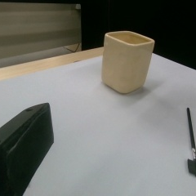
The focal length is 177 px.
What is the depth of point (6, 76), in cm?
41.0
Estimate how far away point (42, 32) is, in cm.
147.0
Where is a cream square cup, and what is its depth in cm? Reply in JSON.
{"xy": [126, 61], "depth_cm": 33.1}
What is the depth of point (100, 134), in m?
0.276
